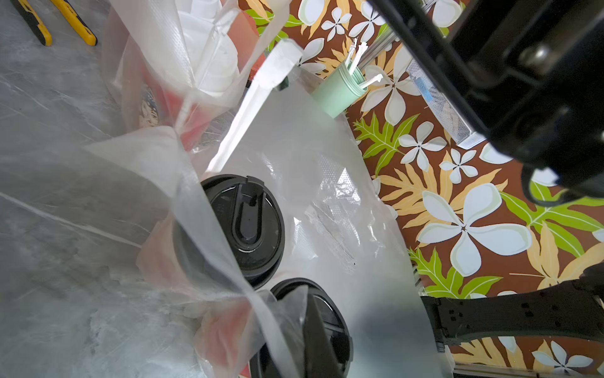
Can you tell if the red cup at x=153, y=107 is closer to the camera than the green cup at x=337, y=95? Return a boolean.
true
